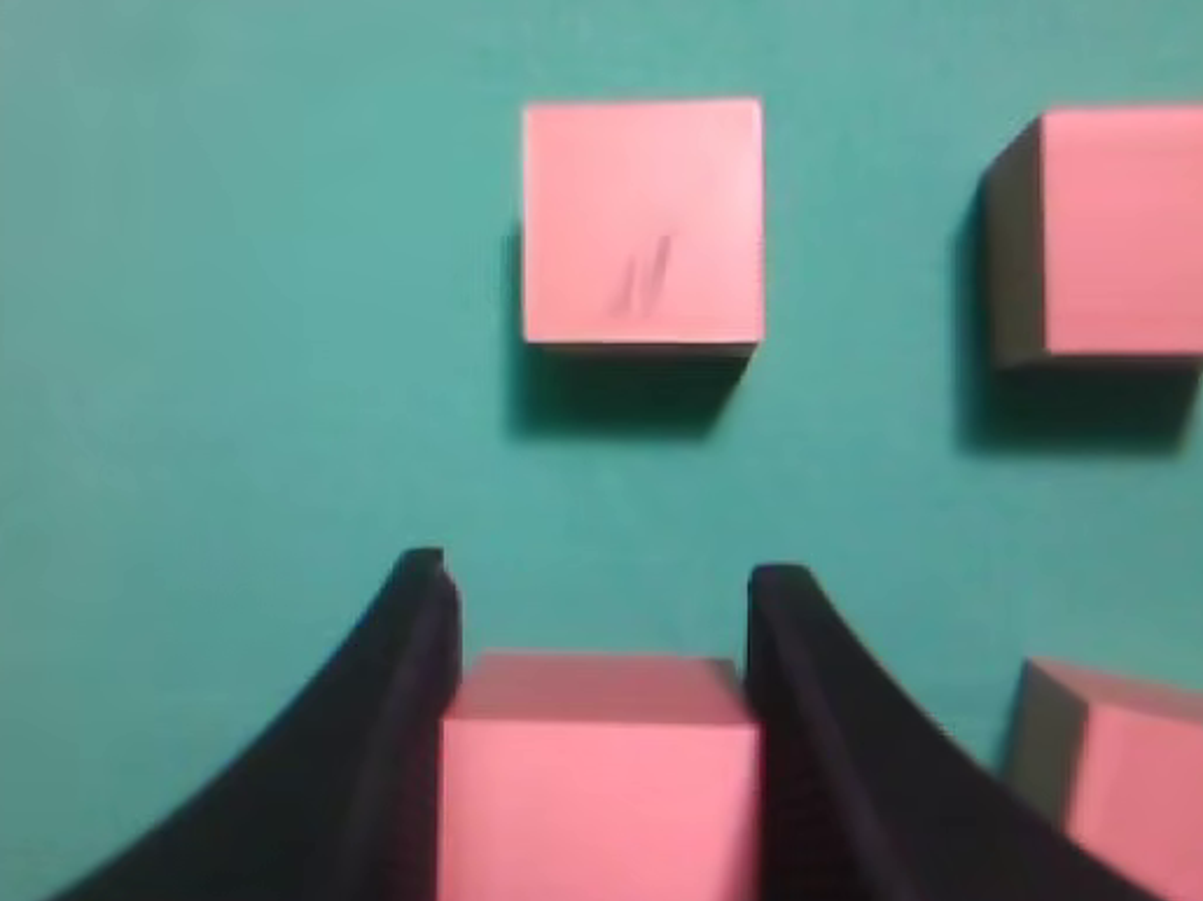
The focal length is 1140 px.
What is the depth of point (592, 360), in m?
0.18
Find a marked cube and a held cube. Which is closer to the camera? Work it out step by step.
Marked cube: at (641, 225), depth ~ 14.5 cm
Held cube: at (596, 780), depth ~ 10.3 cm
Depths: 10.3 < 14.5
Closer: held cube
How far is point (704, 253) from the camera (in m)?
0.14
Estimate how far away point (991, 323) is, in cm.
17.1
